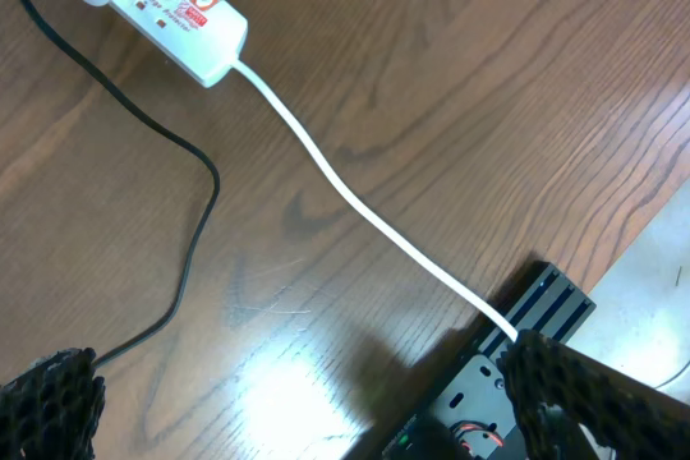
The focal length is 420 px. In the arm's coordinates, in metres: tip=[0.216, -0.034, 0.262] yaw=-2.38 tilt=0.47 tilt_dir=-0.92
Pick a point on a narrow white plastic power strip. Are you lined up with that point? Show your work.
Narrow white plastic power strip: at (238, 65)
Where the gripper would land: (272, 280)
Error right in the image ≈ -0.031 m
Error up in the image ≈ 0.184 m
Image right, in the arm's axes = (cos(yaw), sin(yaw)) = (cos(-2.38), sin(-2.38)) = (-0.724, -0.690)
Image up, in the arm's axes = (-sin(yaw), cos(yaw)) = (0.690, -0.724)
Move = error right × image right + error up × image up = -0.031 × (-0.724, -0.690) + 0.184 × (0.690, -0.724) = (0.149, -0.112) m
Target = tip + move = (0.216, -0.034) + (0.149, -0.112) = (0.365, -0.146) m
Distance to move = √(0.149² + (-0.112)²) = 0.186 m
Lined up (within 0.02 m)? 0.186 ≥ 0.02, so no
